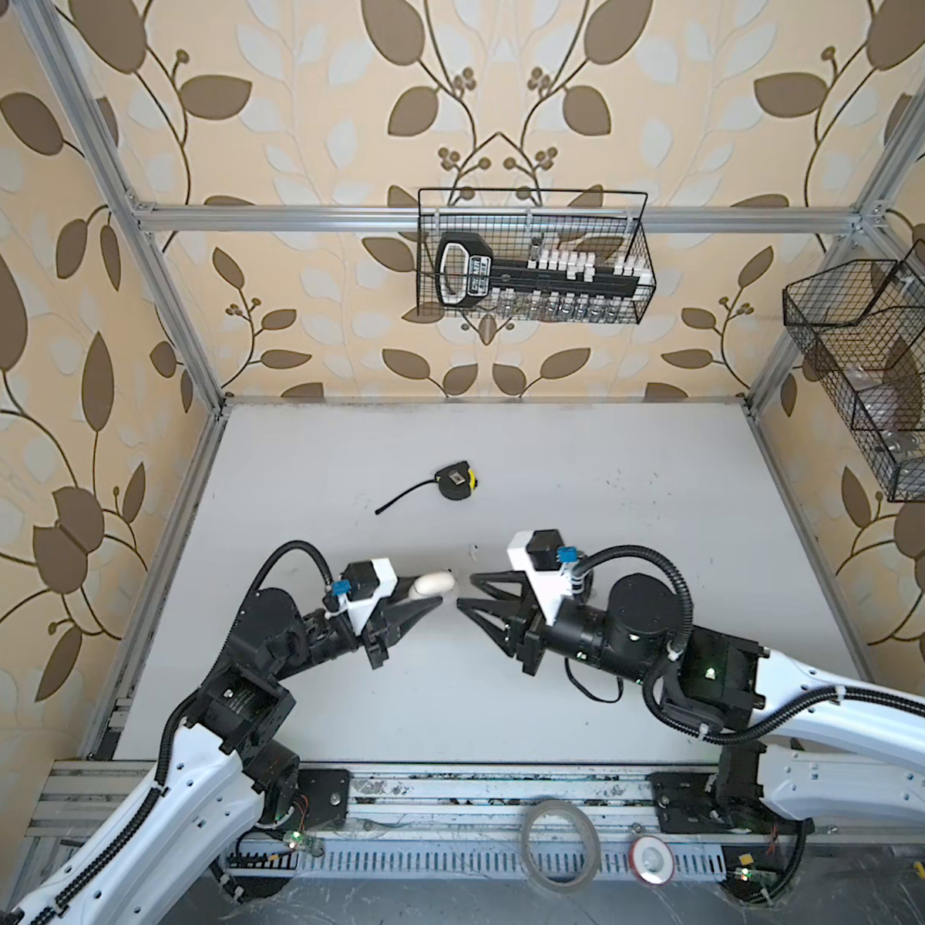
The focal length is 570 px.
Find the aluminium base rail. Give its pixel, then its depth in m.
(388, 803), 0.764 m
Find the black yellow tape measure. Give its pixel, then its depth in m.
(456, 482), 1.051 m
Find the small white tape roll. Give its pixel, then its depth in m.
(648, 855), 0.707 m
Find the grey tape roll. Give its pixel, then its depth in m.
(572, 809), 0.707 m
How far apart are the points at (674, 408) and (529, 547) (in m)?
0.82
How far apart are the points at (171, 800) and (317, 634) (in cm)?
18.5
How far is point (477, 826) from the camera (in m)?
0.74
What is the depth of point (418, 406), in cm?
122.3
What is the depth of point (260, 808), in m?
0.64
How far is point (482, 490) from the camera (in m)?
1.08
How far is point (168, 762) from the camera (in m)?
0.52
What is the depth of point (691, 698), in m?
0.51
